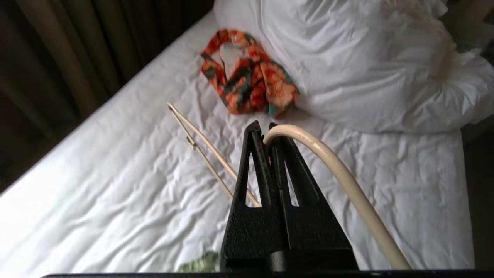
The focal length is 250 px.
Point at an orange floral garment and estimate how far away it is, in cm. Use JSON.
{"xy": [257, 89], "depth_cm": 80.3}
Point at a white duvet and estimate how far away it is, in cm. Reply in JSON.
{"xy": [115, 209], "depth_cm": 62.0}
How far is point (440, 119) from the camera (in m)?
0.801
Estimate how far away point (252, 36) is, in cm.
91.3
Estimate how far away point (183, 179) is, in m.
0.684
